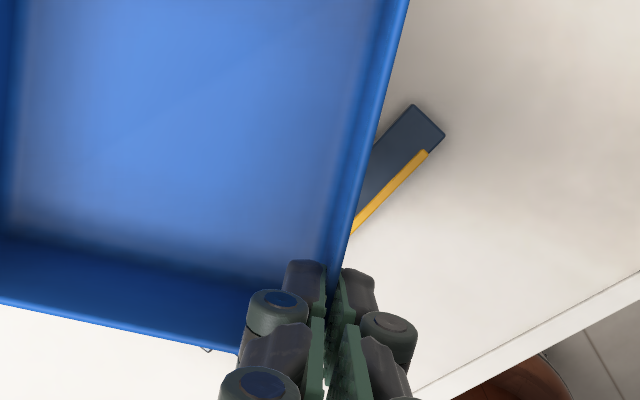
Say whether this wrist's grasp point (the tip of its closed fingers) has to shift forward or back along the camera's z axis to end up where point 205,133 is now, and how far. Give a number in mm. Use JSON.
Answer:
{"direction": "forward", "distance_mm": 35}

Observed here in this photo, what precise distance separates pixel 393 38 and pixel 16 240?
0.525 ft

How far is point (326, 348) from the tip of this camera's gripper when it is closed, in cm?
0.8

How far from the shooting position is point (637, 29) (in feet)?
1.025

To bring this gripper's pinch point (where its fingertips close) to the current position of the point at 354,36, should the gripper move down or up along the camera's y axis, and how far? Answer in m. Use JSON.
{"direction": "up", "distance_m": 0.095}

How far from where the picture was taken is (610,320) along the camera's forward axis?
114.0 centimetres

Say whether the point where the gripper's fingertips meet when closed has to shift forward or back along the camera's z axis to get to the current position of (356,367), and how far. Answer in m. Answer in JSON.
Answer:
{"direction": "back", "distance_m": 0.044}

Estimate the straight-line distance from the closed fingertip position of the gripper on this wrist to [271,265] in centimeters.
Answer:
5.3

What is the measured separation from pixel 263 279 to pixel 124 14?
0.360ft

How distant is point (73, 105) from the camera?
0.661 feet

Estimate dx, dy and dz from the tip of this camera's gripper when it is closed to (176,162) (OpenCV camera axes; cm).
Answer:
(-5.5, -5.2, 3.8)

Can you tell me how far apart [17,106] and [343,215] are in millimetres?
129

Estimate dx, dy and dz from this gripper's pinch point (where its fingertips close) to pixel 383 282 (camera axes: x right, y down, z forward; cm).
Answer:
(4.0, 1.5, 18.5)

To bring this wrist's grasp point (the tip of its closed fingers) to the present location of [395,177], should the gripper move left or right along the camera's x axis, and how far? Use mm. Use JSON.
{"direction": "right", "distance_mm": 44}

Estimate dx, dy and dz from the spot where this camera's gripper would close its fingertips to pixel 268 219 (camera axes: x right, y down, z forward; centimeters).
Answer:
(-2.1, -3.0, 4.3)

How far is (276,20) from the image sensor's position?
0.634 feet

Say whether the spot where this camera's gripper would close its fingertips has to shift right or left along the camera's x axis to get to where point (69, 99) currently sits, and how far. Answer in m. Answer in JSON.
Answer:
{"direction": "left", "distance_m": 0.093}

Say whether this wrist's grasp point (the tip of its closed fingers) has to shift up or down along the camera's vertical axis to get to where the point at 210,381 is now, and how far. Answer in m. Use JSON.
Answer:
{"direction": "down", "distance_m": 0.086}

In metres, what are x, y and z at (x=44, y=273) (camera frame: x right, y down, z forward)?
(-0.095, 0.025, 0.190)

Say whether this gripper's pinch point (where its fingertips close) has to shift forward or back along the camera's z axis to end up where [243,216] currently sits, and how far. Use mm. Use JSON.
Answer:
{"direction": "forward", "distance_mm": 43}
